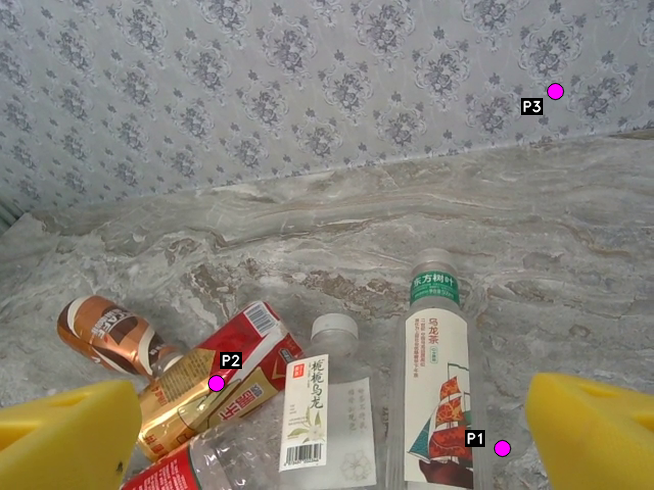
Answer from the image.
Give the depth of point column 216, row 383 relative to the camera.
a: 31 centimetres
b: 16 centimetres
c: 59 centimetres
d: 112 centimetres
a: 31 centimetres

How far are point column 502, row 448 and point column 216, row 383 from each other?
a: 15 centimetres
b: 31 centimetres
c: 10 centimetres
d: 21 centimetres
d: 21 centimetres

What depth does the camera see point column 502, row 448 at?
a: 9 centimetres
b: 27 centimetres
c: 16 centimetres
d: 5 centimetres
b: 27 centimetres

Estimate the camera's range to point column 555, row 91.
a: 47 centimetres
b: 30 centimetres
a: 47 centimetres

